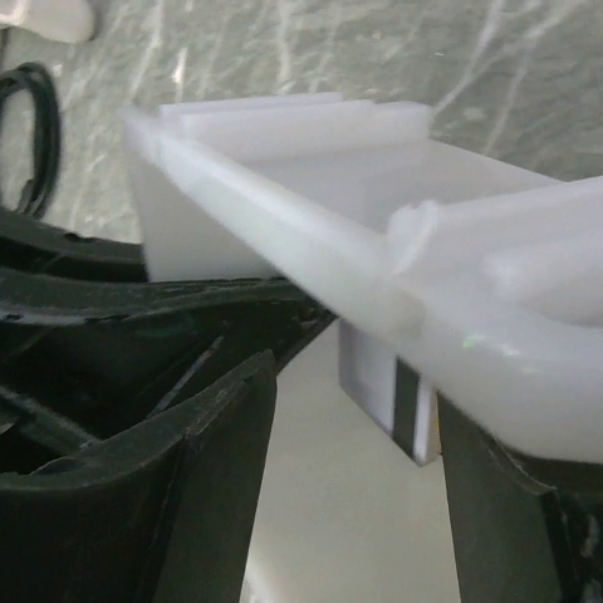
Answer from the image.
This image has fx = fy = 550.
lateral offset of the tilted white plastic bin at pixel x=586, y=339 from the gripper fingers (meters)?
About 0.032 m to the right, I think.
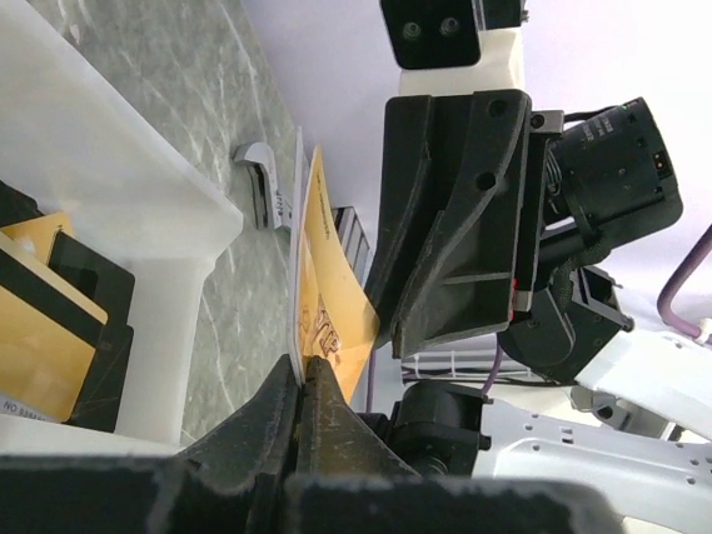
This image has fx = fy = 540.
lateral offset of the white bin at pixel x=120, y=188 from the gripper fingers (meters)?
About 0.082 m to the left, I think.
